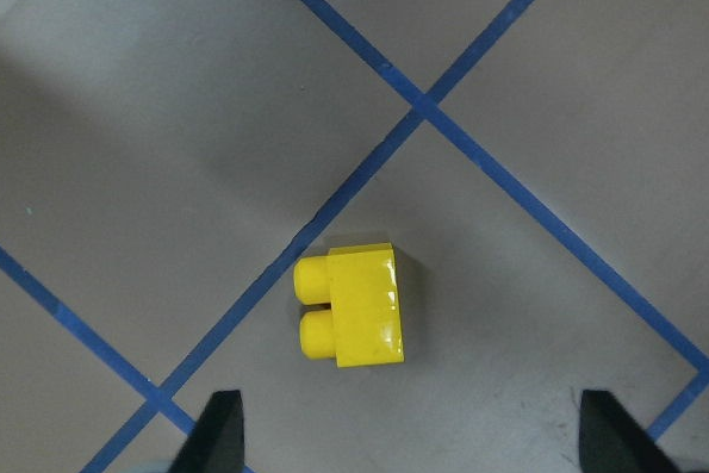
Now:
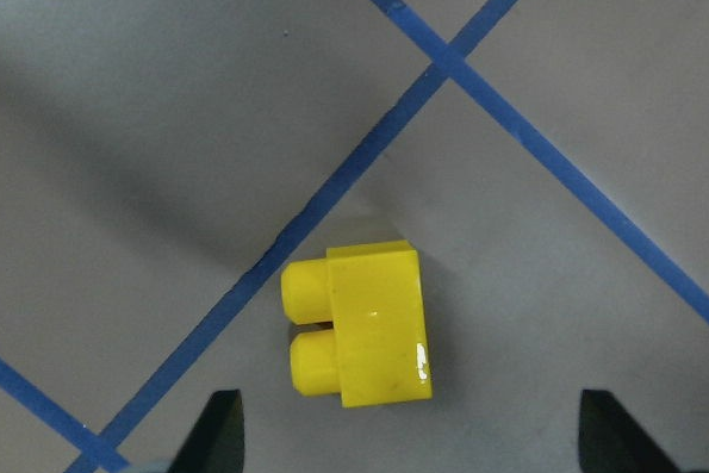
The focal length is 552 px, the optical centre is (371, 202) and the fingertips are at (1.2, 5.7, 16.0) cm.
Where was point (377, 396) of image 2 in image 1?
[362, 359]
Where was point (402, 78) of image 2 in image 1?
[388, 120]
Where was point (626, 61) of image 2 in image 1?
[565, 105]
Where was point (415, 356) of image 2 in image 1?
[391, 332]
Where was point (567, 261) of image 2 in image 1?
[518, 260]
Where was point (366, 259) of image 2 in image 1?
[356, 256]
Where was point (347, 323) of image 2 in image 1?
[341, 305]
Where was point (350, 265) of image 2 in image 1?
[344, 261]
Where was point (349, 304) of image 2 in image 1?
[343, 290]
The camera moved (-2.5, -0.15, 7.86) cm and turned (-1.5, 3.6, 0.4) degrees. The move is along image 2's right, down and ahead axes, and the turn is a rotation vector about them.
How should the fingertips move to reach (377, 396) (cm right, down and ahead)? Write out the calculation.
Match in image 1: (362, 359)
Lens distortion: small
Without the rotation = (362, 359) rotated by (1.5, -3.6, -0.4) degrees = (328, 344)
Shift in y = 344 − 396 = -52 px
Pixels from centre = 344 − 202 = 142 px
Depth = (focal length × move down − pixels from centre × move ahead) / shift = (552 × (-0.15) − 142 × 7.86) / (-52) = (-82.8 − 1116.12) / (-52) = -1198.92 / (-52) = 23.1 cm
Right of the camera = (x − centre x) × depth / focal length = (377 − 371) × 23.1 / 552 = 0.3 cm
Down from the camera = (y − centre y) × depth / focal length = (396 − 202) × 23.1 / 552 = 8.1 cm
Offset = (right, down, depth) − fingertips = (0.3, 8.1, 23.1) − (1.2, 5.7, 16.0) = (-0.9, 2.4, 7.1) cm
Would the fingertips close on that exact spot? no
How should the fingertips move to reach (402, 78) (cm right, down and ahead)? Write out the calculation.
Match in image 1: (388, 120)
Lens distortion: small
Without the rotation = (388, 120) rotated by (1.5, -3.6, -0.4) degrees = (353, 105)
Shift in x = 353 − 402 = -49 px
Pixels from centre = 353 − 371 = -18 px
Depth = (focal length × move right − pixels from centre × move ahead) / shift = (552 × (-2.5) − (-18) × 7.86) / (-49) = (-1380 − (-141.48)) / (-49) = -1238.52 / (-49) = 25.3 cm
Right of the camera = (x − centre x) × depth / focal length = (402 − 371) × 25.3 / 552 = 1.4 cm
Down from the camera = (y − centre y) × depth / focal length = (78 − 202) × 25.3 / 552 = -5.7 cm
Offset = (right, down, depth) − fingertips = (1.4, -5.7, 25.3) − (1.2, 5.7, 16.0) = (0.2, -11.4, 9.3) cm
Would the fingertips close on that exact spot? no
